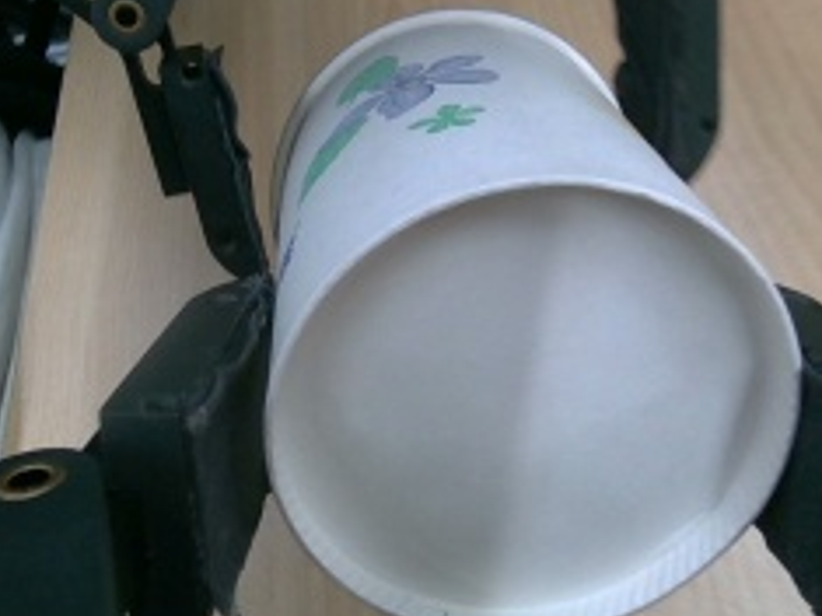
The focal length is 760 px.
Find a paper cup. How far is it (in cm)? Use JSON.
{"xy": [533, 369], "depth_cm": 7.6}
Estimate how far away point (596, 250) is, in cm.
7.1
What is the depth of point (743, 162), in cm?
23.2
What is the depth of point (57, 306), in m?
0.231
